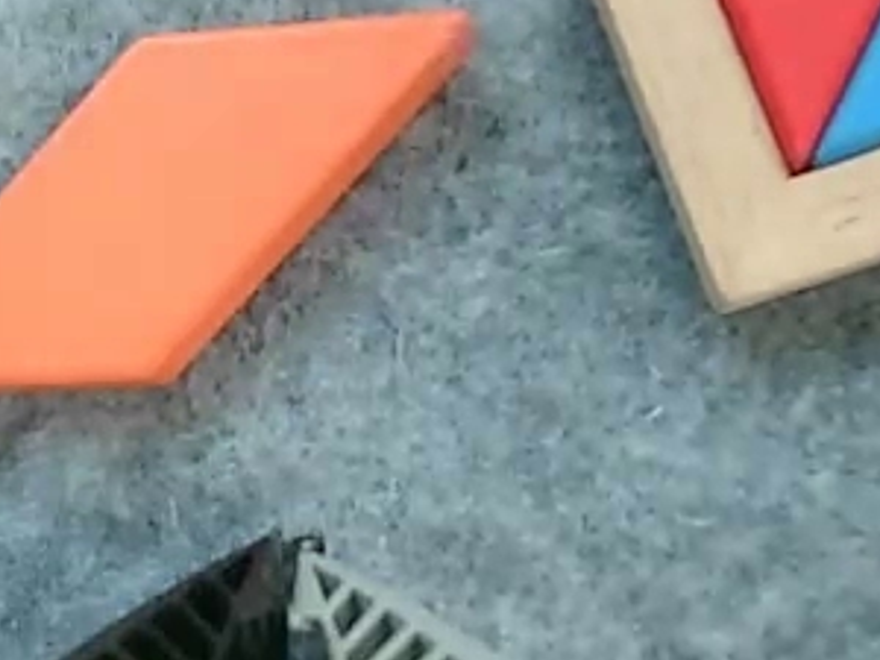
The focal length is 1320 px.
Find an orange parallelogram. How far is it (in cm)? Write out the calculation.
Position in the image: (159, 203)
Endpoints: (66, 118), (254, 290)
Span in pixels = sqrt((254 - 66)**2 + (290 - 118)**2) = 255 px
Physical span ~ 2.6 cm
Distance from the camera = focal length * physical span / span in pixels = 1320 * 2.6 / 255 = 13.5 cm
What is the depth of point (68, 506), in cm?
14.0
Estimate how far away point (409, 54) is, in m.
0.128
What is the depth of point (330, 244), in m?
0.137
